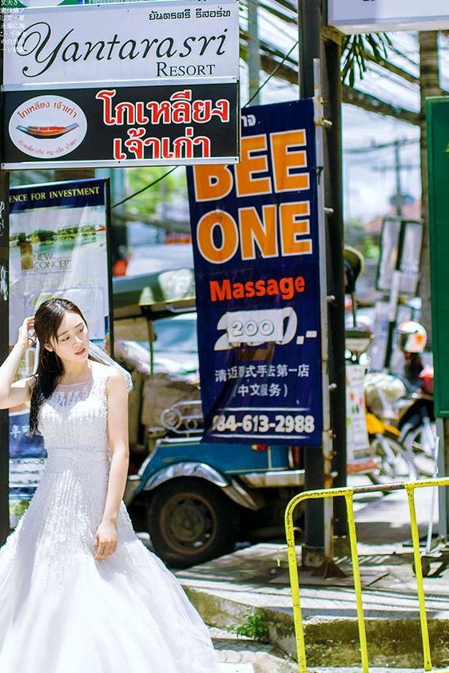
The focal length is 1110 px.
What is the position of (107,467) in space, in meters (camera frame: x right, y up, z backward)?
(-0.55, -0.62, -5.21)

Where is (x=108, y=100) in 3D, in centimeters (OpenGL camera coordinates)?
(-68, 137, -648)

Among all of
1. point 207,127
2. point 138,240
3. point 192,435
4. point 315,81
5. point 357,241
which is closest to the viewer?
point 207,127

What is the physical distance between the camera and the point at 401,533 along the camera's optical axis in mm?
9528

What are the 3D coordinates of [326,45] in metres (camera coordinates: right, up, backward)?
(0.72, 2.07, -7.97)

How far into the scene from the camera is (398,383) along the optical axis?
14561 mm

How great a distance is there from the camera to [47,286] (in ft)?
25.8

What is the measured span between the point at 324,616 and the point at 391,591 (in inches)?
33.7

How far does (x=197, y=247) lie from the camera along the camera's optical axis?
8.05m

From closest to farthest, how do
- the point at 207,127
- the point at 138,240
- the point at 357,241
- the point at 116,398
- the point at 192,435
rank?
the point at 116,398, the point at 207,127, the point at 192,435, the point at 138,240, the point at 357,241

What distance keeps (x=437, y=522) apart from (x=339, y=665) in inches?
105

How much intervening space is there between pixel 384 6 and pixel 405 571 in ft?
12.5

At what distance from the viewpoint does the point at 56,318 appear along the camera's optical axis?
515 centimetres

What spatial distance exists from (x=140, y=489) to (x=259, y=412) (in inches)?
63.6

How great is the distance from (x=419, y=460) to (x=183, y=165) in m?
11.2

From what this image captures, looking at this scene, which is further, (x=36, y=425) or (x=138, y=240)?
(x=138, y=240)

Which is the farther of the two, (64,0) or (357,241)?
(357,241)

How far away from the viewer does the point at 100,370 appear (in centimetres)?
523

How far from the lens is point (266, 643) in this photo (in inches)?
256

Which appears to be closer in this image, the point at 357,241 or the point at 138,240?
the point at 138,240

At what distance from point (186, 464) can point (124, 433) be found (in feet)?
11.9

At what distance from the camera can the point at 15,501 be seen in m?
8.53

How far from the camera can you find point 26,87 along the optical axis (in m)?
6.51
